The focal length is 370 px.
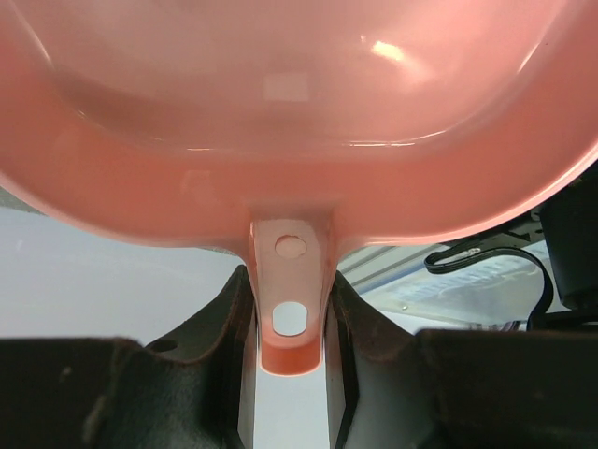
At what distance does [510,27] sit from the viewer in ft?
0.276

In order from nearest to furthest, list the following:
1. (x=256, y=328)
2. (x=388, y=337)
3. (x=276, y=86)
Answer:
(x=388, y=337)
(x=276, y=86)
(x=256, y=328)

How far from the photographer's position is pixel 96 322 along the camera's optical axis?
340 millimetres

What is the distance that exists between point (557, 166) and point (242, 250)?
0.260 ft

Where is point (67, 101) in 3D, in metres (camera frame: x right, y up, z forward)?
(-0.059, 0.032, 0.092)

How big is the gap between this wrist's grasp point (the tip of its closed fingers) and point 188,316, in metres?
0.262

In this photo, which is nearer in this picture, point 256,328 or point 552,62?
point 552,62

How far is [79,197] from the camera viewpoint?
0.090 meters

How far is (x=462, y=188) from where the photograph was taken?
98mm

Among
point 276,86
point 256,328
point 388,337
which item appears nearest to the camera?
point 388,337

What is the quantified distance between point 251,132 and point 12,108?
5.5 centimetres

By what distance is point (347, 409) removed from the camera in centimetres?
7.9

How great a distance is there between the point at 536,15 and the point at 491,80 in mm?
16

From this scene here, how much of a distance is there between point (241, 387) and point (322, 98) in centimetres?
7.8

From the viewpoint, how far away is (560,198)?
0.178m

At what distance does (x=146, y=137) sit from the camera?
0.102 m

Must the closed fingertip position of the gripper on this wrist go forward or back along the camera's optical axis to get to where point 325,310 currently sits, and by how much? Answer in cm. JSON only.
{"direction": "back", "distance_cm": 3.3}

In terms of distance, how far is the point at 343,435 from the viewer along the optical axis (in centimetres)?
8.6

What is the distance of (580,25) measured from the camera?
79 millimetres

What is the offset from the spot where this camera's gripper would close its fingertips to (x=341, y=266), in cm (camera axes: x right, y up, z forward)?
(4.3, -1.9, 19.8)

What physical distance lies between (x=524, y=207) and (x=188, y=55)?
9.0cm

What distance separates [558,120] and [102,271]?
37.9cm

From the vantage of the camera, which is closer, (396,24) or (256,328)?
(396,24)

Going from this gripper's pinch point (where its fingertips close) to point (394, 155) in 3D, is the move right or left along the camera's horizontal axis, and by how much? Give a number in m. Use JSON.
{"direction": "right", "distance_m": 0.031}

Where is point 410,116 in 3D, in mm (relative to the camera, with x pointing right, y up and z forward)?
(31, 31, 102)

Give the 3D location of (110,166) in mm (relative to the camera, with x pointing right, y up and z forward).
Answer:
(-51, 16, 97)

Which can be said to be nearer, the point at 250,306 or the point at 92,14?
the point at 92,14
